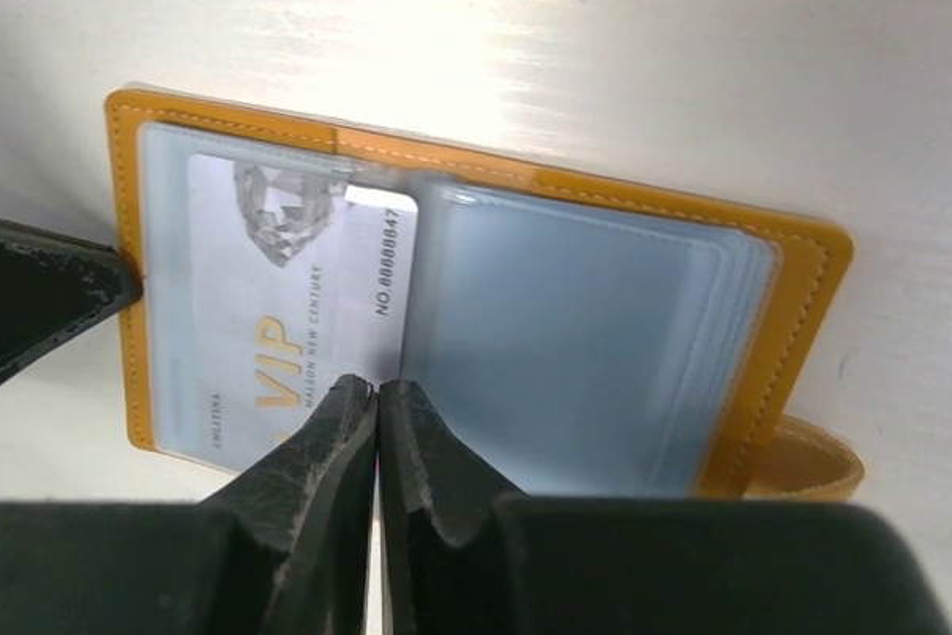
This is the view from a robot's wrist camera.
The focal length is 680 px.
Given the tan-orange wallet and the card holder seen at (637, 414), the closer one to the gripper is the card holder.
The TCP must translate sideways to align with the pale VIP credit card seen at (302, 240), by 17 mm left.
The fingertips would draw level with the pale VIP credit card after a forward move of 29 mm.
